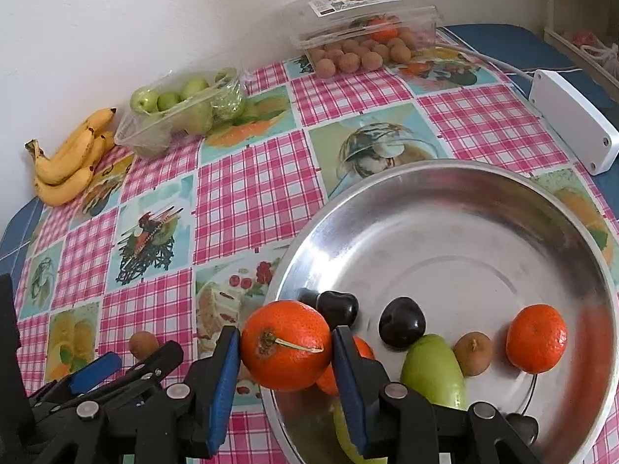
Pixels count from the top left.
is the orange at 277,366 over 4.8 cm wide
No
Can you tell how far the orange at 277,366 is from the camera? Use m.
Its depth is about 0.104 m.
